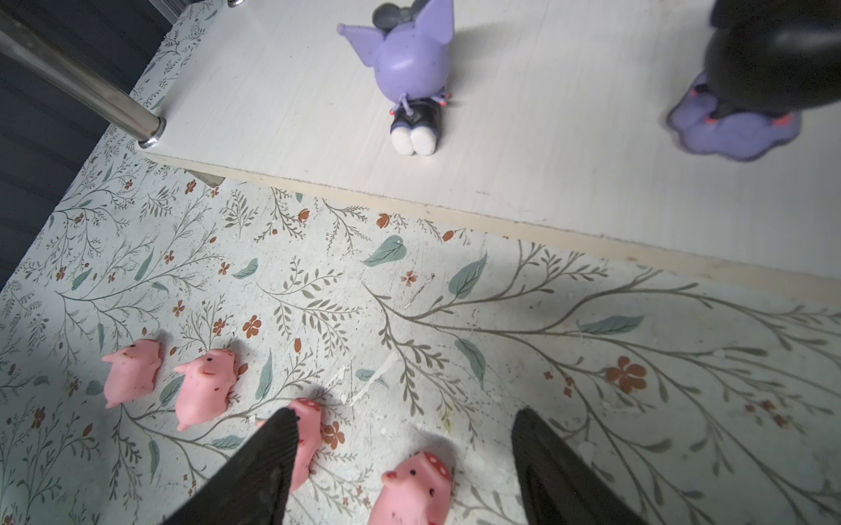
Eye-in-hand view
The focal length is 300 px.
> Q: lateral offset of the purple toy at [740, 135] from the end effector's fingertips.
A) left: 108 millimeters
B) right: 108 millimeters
B)
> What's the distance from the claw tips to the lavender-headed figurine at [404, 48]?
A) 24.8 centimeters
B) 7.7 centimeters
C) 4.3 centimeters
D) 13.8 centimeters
D)
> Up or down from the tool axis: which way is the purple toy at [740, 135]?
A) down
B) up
B)
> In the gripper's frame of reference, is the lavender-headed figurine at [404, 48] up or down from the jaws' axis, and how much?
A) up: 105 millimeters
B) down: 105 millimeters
A)
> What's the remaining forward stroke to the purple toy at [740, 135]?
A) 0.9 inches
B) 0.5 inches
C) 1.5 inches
C)
